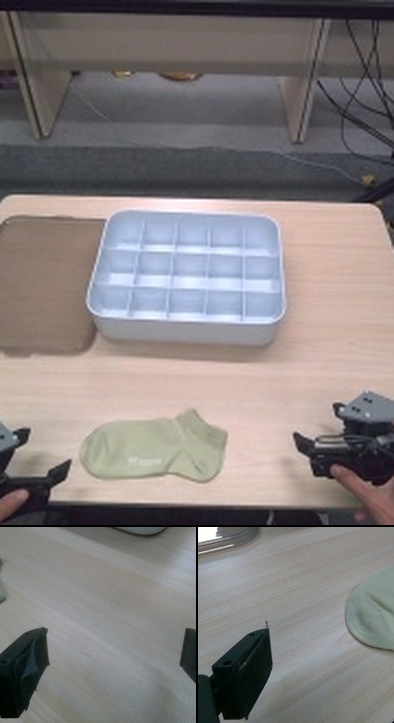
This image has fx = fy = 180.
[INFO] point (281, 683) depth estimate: 12.8 centimeters.
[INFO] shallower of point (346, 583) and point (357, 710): Point (357, 710).
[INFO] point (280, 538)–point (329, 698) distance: 18.4 centimeters.
